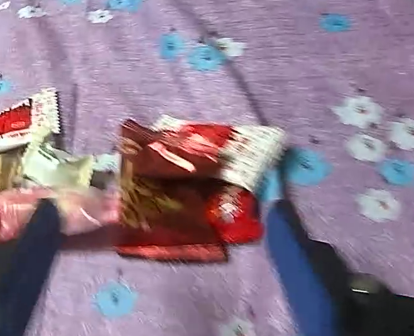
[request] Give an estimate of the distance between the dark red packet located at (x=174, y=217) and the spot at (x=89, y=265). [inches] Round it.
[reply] 2
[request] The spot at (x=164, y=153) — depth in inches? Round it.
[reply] 7
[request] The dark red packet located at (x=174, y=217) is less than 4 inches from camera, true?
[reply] no
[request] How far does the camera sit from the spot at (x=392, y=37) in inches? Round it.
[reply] 10
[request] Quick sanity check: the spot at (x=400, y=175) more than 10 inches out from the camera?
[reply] no
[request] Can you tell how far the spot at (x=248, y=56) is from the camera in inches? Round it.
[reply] 10
